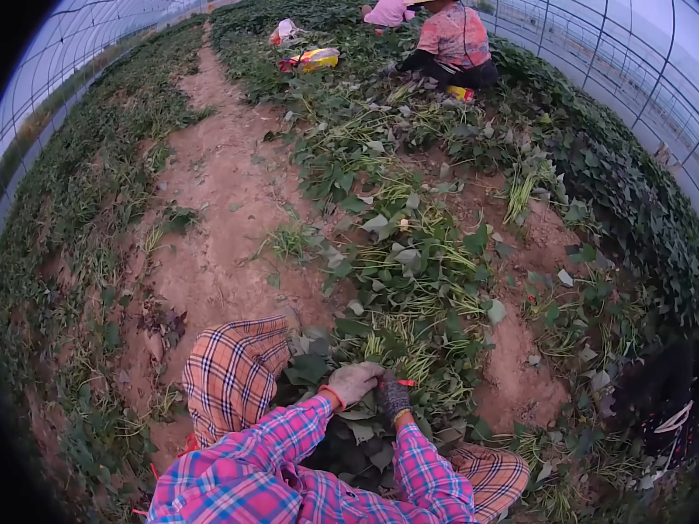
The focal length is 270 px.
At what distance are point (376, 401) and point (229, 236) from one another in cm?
79.3

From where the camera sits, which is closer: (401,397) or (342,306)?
(401,397)

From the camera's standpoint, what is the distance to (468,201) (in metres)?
1.06

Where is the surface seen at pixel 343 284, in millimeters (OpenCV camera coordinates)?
(-21, 78, 938)

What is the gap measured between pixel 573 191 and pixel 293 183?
1.40 m

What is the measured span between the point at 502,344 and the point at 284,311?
661 mm

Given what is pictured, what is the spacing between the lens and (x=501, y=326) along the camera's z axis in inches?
27.14

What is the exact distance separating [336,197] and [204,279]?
0.59 meters

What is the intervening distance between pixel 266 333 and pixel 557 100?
7.107ft

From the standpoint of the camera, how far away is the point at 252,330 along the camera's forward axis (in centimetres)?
48.0

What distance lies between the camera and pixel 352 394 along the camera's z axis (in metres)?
0.50

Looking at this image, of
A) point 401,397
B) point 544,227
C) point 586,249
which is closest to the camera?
point 401,397

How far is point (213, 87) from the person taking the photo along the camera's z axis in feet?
6.14

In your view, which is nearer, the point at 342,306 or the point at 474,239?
the point at 474,239

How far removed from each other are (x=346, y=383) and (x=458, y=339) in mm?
317

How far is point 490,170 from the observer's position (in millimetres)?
990

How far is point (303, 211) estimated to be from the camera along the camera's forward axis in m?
1.08

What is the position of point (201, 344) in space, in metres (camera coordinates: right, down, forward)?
(-0.221, 0.119, 0.338)

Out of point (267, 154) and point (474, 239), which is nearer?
point (474, 239)

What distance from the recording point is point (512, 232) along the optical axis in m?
0.93

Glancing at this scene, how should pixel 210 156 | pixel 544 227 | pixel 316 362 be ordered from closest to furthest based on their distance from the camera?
pixel 316 362, pixel 544 227, pixel 210 156

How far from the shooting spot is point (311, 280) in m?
0.93

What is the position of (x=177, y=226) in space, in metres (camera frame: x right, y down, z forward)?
(-0.732, -0.146, 0.959)
